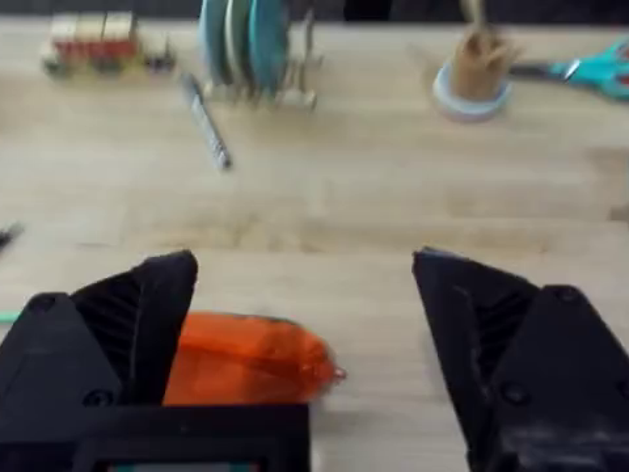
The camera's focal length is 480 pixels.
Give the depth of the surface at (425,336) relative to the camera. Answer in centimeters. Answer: It's 45.1 cm away.
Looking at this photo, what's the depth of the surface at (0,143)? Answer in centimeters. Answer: Estimated at 53.1 cm.
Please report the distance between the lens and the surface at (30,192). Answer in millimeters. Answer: 507 mm.
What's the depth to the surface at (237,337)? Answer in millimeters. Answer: I'd estimate 370 mm.
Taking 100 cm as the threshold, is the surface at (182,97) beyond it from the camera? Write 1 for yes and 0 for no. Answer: 0
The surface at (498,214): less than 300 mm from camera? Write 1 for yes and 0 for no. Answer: 0
